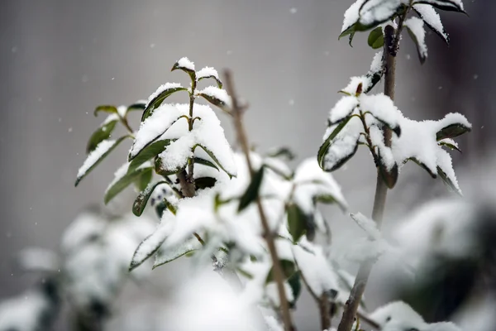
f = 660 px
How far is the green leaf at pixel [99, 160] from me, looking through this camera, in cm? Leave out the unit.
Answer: 49.1
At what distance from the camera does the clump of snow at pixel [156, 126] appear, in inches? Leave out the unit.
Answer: 17.2
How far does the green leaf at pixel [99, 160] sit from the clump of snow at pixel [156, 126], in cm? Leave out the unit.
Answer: 7.6
